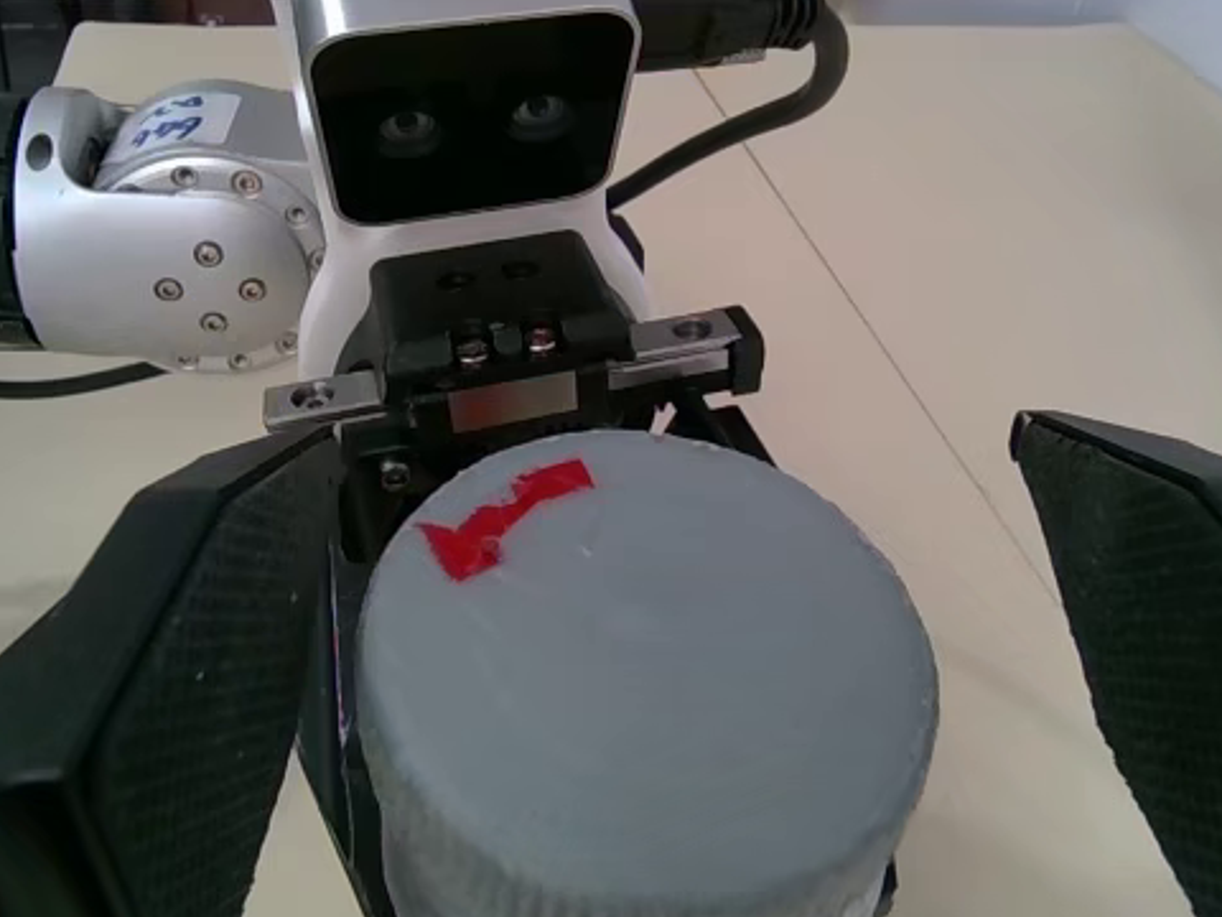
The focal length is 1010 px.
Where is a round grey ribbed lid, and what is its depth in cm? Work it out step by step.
Location: (650, 737)
Opposite edges: (357, 700), (935, 700)
Apparent size = 935 − 357 = 578 px
True size ≈ 4.4 cm
Distance from the camera = focal length × true size / apparent size = 1010 × 4.4 / 578 = 7.7 cm
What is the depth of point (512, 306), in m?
0.15
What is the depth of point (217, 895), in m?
0.07
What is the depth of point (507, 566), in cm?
8.4
